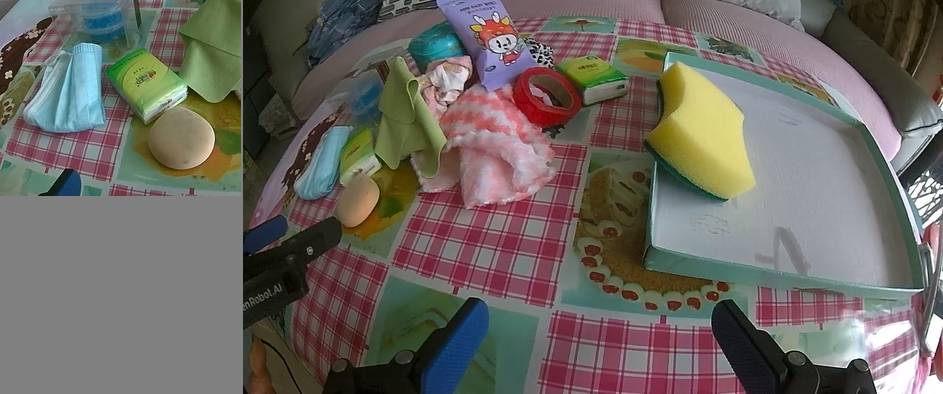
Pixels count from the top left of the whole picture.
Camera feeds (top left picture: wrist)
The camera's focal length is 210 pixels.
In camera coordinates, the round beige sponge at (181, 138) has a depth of fifteen centimetres.
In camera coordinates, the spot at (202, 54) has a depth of seventeen centimetres.
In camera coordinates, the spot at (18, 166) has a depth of eighteen centimetres.
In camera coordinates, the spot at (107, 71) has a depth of twenty centimetres.
